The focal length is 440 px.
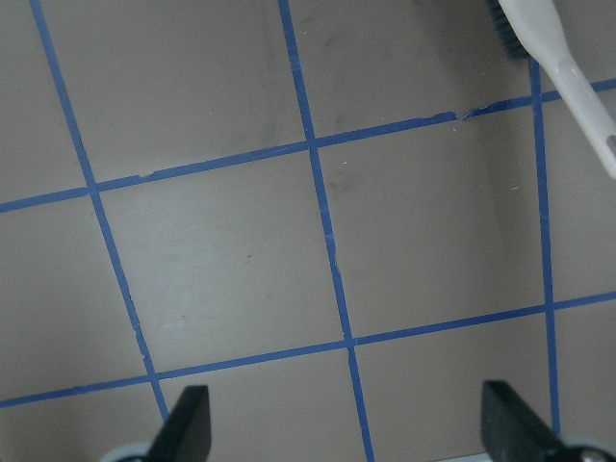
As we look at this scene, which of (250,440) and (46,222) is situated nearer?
(46,222)

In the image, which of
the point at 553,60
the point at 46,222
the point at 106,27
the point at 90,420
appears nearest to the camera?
the point at 553,60

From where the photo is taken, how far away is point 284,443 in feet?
1.88

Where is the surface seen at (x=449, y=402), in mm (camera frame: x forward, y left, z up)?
(556, -171, -219)

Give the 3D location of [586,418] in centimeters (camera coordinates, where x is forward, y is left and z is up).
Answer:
(56.2, -34.7, -24.2)

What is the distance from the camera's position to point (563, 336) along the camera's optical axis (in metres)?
0.53

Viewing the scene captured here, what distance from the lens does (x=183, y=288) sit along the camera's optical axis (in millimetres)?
516

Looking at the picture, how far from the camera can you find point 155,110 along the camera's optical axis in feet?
1.52

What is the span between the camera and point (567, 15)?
44.1 centimetres

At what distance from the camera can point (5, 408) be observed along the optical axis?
560mm

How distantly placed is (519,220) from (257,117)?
1.013 feet

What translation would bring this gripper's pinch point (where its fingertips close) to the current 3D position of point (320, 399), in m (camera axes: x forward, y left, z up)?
(0.396, 0.002, -0.155)

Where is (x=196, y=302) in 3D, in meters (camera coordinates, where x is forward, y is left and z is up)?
(0.521, 0.137, -0.088)

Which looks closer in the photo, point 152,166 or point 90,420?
point 152,166

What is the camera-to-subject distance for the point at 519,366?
1.782 ft

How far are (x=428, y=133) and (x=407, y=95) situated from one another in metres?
0.04

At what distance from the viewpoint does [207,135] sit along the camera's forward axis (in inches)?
18.53

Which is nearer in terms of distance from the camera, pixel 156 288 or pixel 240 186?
pixel 240 186

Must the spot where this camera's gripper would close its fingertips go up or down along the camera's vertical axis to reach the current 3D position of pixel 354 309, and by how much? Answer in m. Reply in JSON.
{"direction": "down", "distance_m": 0.036}

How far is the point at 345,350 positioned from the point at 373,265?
114mm

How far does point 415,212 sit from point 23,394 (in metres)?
0.53

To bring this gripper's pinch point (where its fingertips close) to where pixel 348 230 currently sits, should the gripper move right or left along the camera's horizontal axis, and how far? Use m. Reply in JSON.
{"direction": "right", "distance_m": 0.029}

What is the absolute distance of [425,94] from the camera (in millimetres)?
461

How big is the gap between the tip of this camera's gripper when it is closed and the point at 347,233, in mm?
345

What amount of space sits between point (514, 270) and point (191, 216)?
372 millimetres

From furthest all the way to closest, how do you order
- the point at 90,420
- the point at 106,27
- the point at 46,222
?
the point at 90,420 > the point at 46,222 > the point at 106,27

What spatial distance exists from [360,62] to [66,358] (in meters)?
0.49
